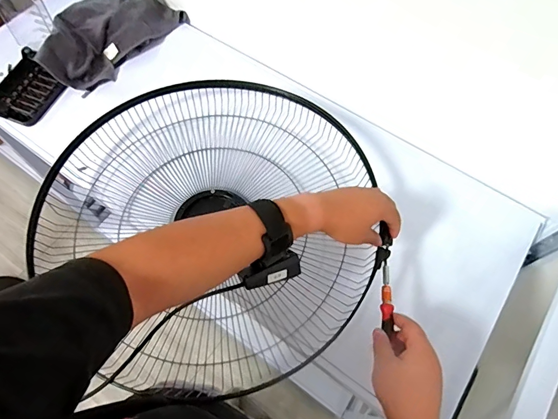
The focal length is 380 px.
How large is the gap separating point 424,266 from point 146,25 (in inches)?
27.24

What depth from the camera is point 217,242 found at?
36.4 cm

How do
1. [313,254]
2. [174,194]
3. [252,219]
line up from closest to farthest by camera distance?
[252,219] → [313,254] → [174,194]

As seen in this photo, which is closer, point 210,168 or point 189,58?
point 210,168

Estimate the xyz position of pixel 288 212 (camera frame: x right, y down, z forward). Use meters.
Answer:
(0.010, 0.003, 0.407)

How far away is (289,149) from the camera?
26.81 inches

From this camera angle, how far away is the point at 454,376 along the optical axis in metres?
0.53

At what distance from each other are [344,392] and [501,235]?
821 mm

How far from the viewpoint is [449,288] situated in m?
0.58

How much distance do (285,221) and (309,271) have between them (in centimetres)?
18.7

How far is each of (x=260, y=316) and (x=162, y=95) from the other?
408mm

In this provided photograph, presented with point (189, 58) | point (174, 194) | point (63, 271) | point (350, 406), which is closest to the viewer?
point (63, 271)

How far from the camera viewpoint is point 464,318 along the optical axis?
1.818ft

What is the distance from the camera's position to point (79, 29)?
76.8 cm

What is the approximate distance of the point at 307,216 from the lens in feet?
1.37

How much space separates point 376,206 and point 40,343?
1.177 feet

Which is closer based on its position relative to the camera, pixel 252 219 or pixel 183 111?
pixel 252 219

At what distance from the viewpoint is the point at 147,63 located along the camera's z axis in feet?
2.57

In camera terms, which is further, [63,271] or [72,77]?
[72,77]

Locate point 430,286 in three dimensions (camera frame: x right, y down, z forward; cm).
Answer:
(22.6, 11.4, 58.0)

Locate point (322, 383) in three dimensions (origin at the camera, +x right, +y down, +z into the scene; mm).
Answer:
(139, 559, 1240)

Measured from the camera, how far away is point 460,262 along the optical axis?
590 millimetres

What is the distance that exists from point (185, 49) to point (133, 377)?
0.62 meters
